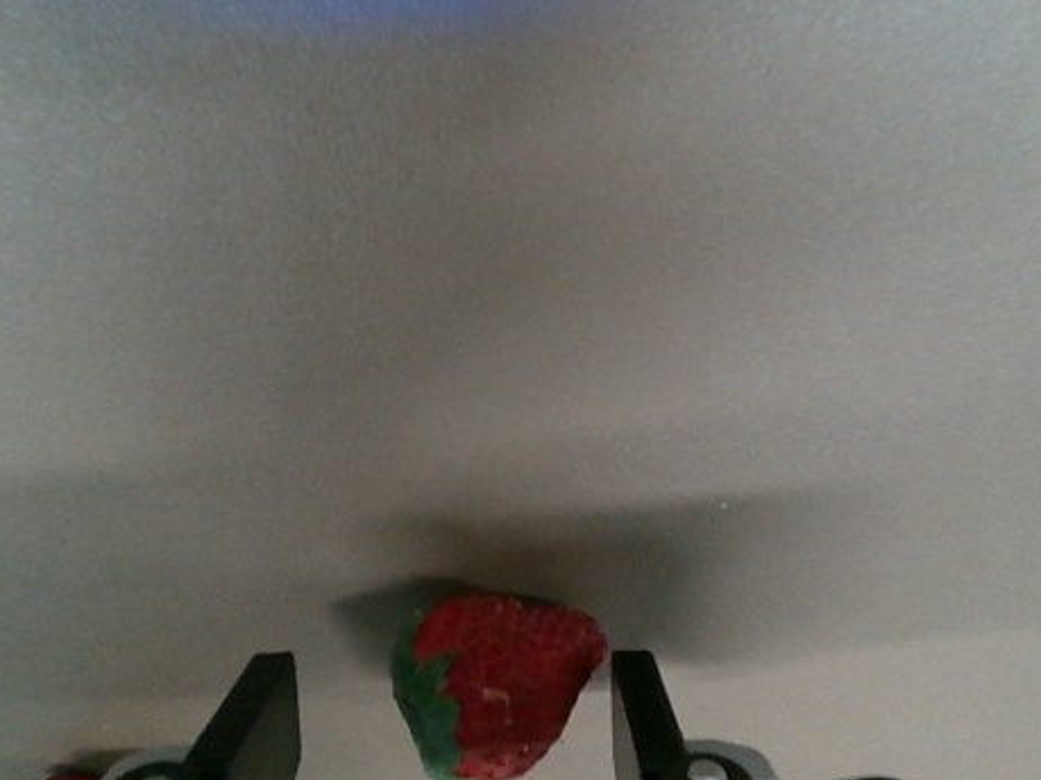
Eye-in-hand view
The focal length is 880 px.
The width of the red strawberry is 32 millimetres.
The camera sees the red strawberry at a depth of 146 millimetres.
